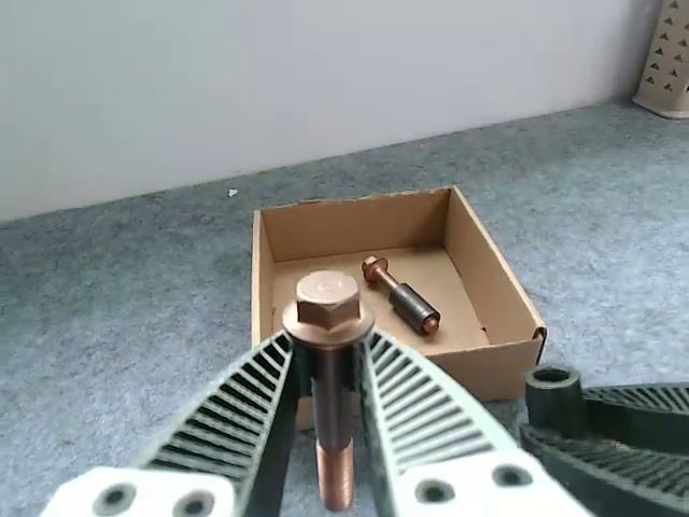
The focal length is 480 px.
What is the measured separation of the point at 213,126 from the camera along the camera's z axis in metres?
0.463

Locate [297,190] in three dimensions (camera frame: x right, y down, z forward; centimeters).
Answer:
(-4.6, -6.6, 47.3)

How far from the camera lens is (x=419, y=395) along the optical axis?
93 mm

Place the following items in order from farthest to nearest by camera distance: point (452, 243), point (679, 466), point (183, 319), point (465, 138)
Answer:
point (465, 138), point (452, 243), point (183, 319), point (679, 466)

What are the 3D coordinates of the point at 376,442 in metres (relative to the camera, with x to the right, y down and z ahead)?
(0.006, 0.033, 0.087)

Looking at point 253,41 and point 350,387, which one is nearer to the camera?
point 350,387

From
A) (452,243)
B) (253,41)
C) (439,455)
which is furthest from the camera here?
(253,41)

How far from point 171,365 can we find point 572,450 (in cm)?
24.4

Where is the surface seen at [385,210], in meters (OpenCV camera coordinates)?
(0.032, -0.037, 0.371)

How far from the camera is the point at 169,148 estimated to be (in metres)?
0.461

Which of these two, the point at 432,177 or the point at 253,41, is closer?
the point at 253,41

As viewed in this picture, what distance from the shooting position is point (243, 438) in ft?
0.286

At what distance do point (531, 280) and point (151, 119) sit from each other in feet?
1.159

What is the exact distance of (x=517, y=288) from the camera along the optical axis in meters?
0.276

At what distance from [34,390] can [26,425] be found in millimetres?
26

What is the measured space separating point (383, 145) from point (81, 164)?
0.986 feet

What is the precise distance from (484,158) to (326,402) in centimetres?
44.0

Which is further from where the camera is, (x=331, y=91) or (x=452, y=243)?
(x=331, y=91)

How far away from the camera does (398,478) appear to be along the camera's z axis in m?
0.074

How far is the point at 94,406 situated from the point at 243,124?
28.7 centimetres

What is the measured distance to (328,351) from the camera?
105 millimetres

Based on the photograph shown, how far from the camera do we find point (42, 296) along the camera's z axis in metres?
0.370

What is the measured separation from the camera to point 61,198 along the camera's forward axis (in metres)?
0.456
